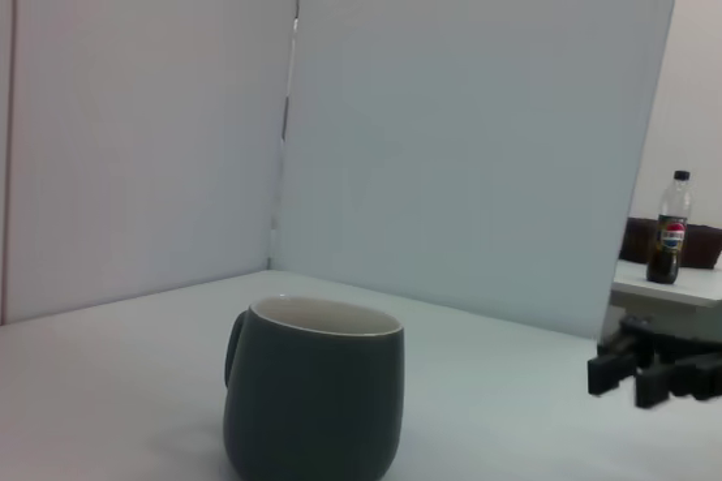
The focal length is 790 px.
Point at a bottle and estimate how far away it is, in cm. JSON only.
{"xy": [669, 244], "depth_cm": 167.8}
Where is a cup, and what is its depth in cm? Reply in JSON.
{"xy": [314, 403], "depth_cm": 38.1}
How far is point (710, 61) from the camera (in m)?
2.196
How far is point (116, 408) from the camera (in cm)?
47.7
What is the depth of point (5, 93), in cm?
55.8
